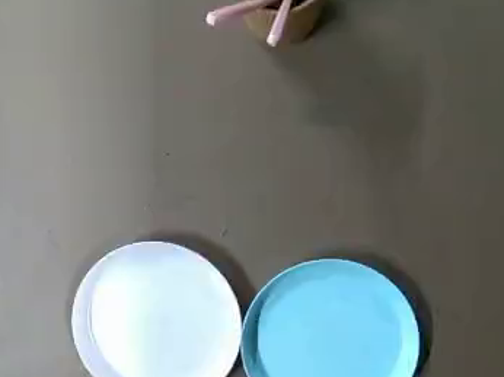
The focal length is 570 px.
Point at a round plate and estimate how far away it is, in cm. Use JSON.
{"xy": [156, 326], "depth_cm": 61.7}
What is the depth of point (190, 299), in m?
0.61
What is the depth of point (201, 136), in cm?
58.0
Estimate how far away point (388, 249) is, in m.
0.58
